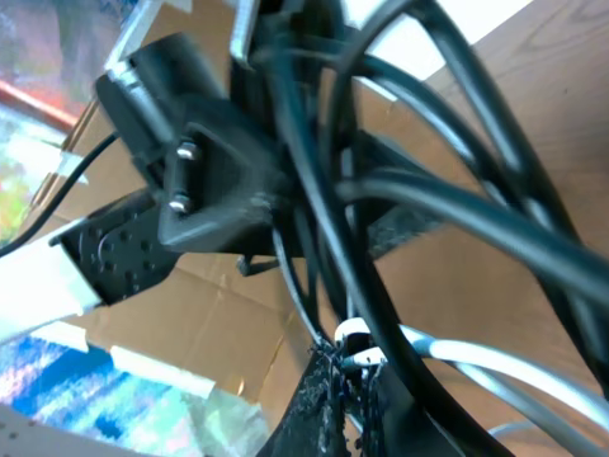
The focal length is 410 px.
Question: Would you say the spot at pixel (x=528, y=38) or the spot at pixel (x=514, y=316) is farther from the camera? Reply in plain English.
Answer: Of the two, the spot at pixel (x=528, y=38) and the spot at pixel (x=514, y=316), the farther is the spot at pixel (x=528, y=38).

Question: Compute the depth of the spot at pixel (x=575, y=78) in camera coordinates. Reply in plain English.
Answer: The spot at pixel (x=575, y=78) is at a depth of 40.2 centimetres.

Question: Camera distance of the spot at pixel (x=590, y=50)? Reply in plain English.
Answer: Looking through the camera, the spot at pixel (x=590, y=50) is about 39.9 centimetres away.

